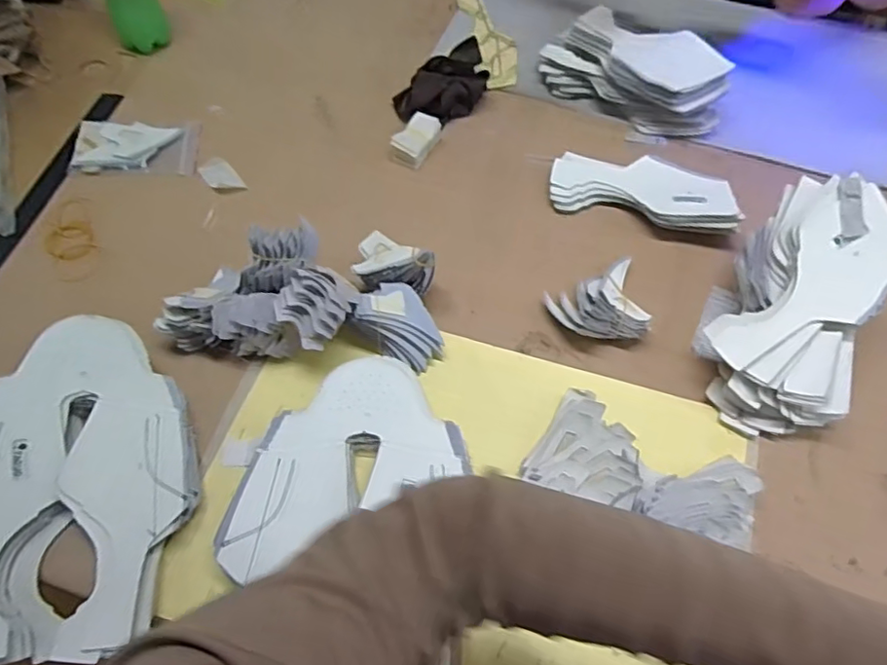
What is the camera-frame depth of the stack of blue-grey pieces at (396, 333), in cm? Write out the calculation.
Opposite edges: (360, 292), (433, 361)
Actual span across the line of sight ≈ 9.3 cm
Apparent span = √((433 − 360)² + (361 − 292)²) = 100 px
Focal length ≈ 580 px
Depth = focal length × actual span ÷ apparent span = 580 × 9.3 ÷ 100 = 53.9 cm
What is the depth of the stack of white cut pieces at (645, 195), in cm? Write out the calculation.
Opposite edges: (548, 177), (739, 206)
Actual span across the line of sight ≈ 20.9 cm
Apparent span = √((739 − 548)² + (206 − 177)²) = 193 px
Depth = focal length × actual span ÷ apparent span = 580 × 20.9 ÷ 193 = 62.8 cm
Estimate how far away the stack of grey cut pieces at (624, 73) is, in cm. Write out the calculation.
Opposite edges: (539, 53), (718, 113)
Actual span across the line of sight ≈ 22.3 cm
Apparent span = √((718 − 539)² + (113 − 53)²) = 189 px
Depth = focal length × actual span ÷ apparent span = 580 × 22.3 ÷ 189 = 68.4 cm
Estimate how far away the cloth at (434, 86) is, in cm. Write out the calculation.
Opposite edges: (394, 110), (482, 62)
Actual span across the line of sight ≈ 11.8 cm
Apparent span = √((482 − 394)² + (110 − 62)²) = 100 px
Depth = focal length × actual span ÷ apparent span = 580 × 11.8 ÷ 100 = 68.4 cm
